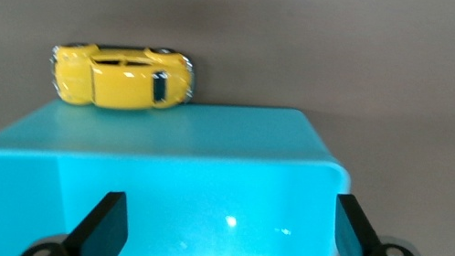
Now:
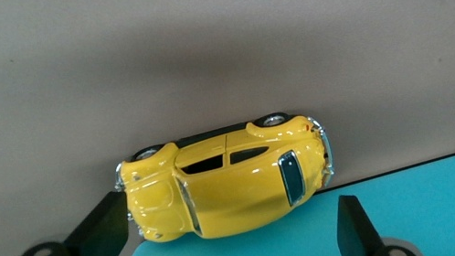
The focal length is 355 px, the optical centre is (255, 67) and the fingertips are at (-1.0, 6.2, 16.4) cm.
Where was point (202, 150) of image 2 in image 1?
[112, 54]
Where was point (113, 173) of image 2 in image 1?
[52, 52]
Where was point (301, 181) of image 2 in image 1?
[165, 91]
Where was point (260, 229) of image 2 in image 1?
[132, 111]
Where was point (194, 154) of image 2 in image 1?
[105, 55]
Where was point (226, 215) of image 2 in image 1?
[111, 95]
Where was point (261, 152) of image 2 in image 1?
[145, 66]
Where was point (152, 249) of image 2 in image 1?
[63, 103]
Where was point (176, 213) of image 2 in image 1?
[84, 86]
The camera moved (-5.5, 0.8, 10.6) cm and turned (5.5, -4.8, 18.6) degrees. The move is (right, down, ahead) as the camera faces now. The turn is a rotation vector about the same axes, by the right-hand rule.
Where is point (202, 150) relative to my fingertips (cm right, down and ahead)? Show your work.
Match in image 1: (112, 54)
Lens distortion: small
Corrected for the turn = (112, 54) rotated by (-5.5, 4.8, -18.6) degrees = (153, 128)
Parallax in x = 153 - 202 = -49 px
Pixels from centre = 153 - 255 = -102 px
Depth = (focal length * move right - pixels from centre * move ahead) / parallax = (355 * (-5.5) - (-102) * 10.6) / (-49) = (-1952.5 - (-1081.2)) / (-49) = -871.3 / (-49) = 17.8 cm
Right of the camera = (x - centre x) * depth / focal length = (202 - 255) * 17.8 / 355 = -2.7 cm
Down from the camera = (y - centre y) * depth / focal length = (150 - 67) * 17.8 / 355 = 4.2 cm
Offset = (right, down, depth) - fingertips = (-2.7, 4.2, 17.8) - (-1.0, 6.2, 16.4) = (-1.7, -2.0, 1.4) cm
Would the fingertips close on that exact spot? no
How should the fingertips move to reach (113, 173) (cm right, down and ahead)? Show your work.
Match in image 1: (52, 52)
Lens distortion: small
Corrected for the turn = (52, 52) rotated by (-5.5, 4.8, -18.6) degrees = (99, 144)
Parallax in y = 144 - 173 = -29 px
Pixels from centre = 144 - 67 = 77 px
Depth = (focal length * move down - pixels from centre * move ahead) / parallax = (355 * 0.8 - 77 * 10.6) / (-29) = (284 - 816.2) / (-29) = -532.2 / (-29) = 18.4 cm
Right of the camera = (x - centre x) * depth / focal length = (113 - 255) * 18.4 / 355 = -7.4 cm
Down from the camera = (y - centre y) * depth / focal length = (173 - 67) * 18.4 / 355 = 5.5 cm
Offset = (right, down, depth) - fingertips = (-7.4, 5.5, 18.4) - (-1.0, 6.2, 16.4) = (-6.4, -0.7, 2.0) cm
Would the fingertips close on that exact spot? no
